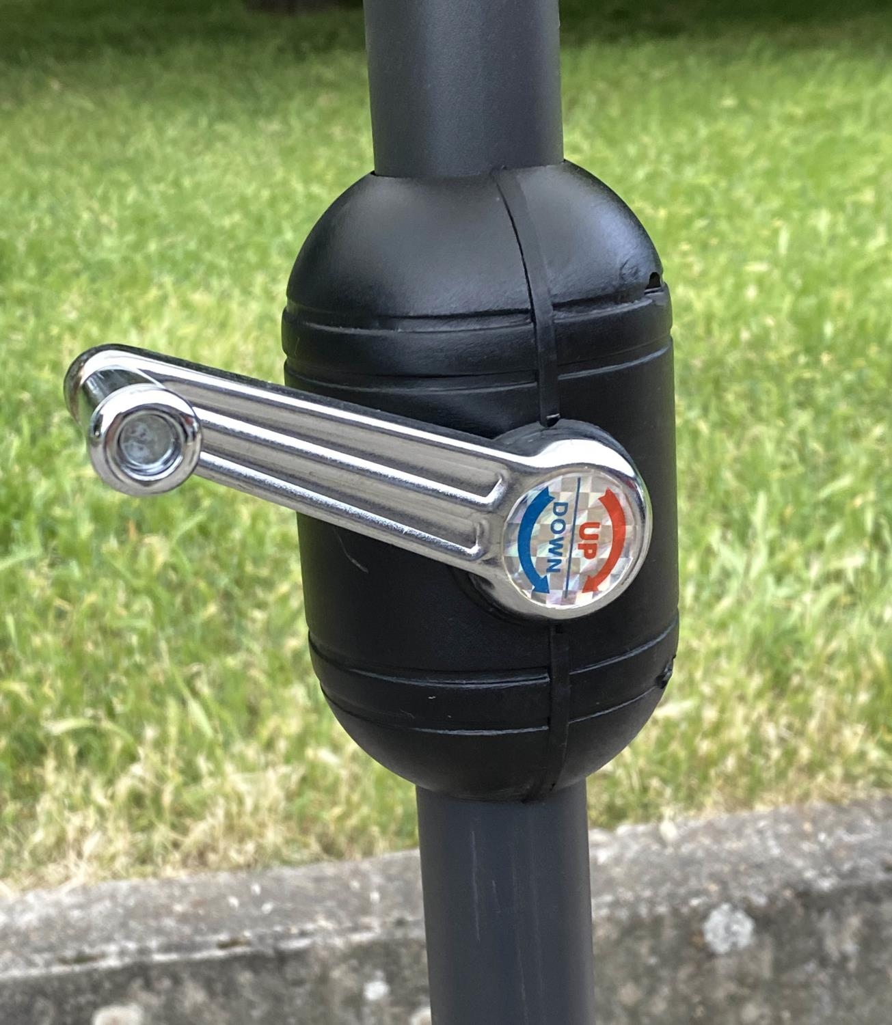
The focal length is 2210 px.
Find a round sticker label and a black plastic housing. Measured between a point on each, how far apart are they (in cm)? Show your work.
Round sticker label: at (575, 540), depth ≈ 42.4 cm
Black plastic housing: at (478, 373), depth ≈ 43.2 cm
Gap across the image ≈ 3.7 cm
Depth gap = 43.2 − 42.4 = 0.8 cm
Total distance = √(gap across the image² + depth gap²) = √(3.7² + 0.8²) = 3.8 cm
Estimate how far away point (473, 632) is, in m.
0.445
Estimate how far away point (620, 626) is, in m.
0.458
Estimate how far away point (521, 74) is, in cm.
44.2
